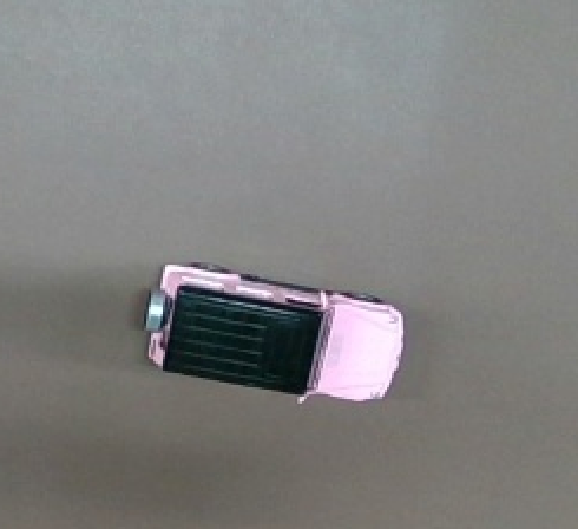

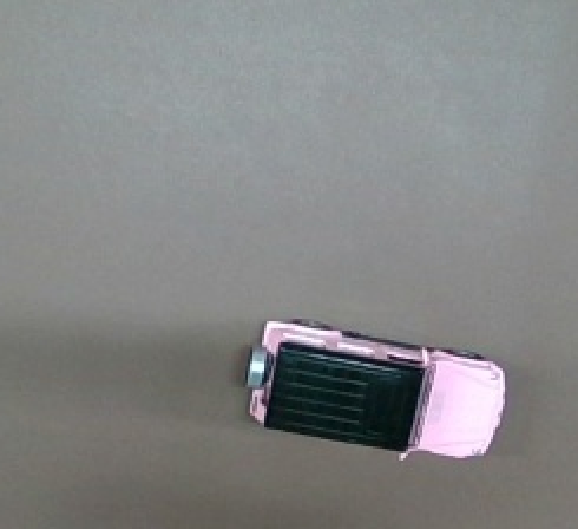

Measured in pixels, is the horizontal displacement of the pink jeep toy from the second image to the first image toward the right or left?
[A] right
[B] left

[B]

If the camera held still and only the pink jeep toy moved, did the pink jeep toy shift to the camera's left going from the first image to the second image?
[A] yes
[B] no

[B]

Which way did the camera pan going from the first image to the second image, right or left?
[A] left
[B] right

[A]

